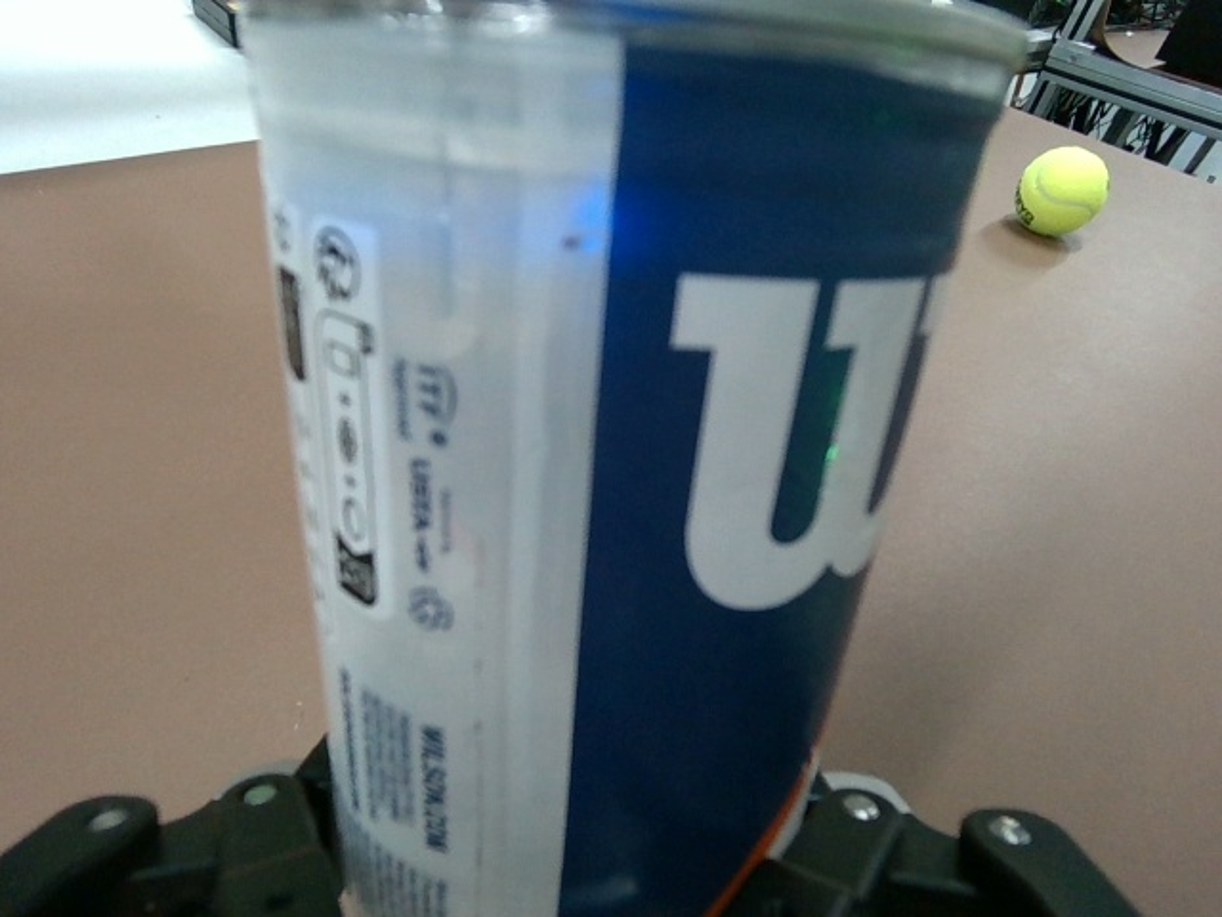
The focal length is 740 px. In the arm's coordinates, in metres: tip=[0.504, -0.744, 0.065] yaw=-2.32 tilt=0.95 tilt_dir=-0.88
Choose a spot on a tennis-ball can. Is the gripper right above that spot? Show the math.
Tennis-ball can: at (613, 258)
Where the gripper would land: (543, 861)
Offset right in the image ≈ -0.011 m (measured parallel to the ground, though from here the point appears right of the landing spot)
Offset up in the image ≈ -0.029 m (measured parallel to the ground, though from here the point appears above the landing spot)
Image right, in the arm's axes = (cos(yaw), sin(yaw)) = (cos(-2.32), sin(-2.32)) = (-0.681, -0.732)
Image up, in the arm's axes = (-sin(yaw), cos(yaw)) = (0.732, -0.681)
Move = offset right × image right + offset up × image up = -0.011 × (-0.681, -0.732) + (-0.029) × (0.732, -0.681) = (-0.014, 0.028) m
New position = tip + move = (0.504, -0.744) + (-0.014, 0.028) = (0.490, -0.716) m
Distance to move = √((-0.014)² + 0.028²) = 0.031 m
Lined up (within 0.02 m)? 0.031 ≥ 0.02, so no
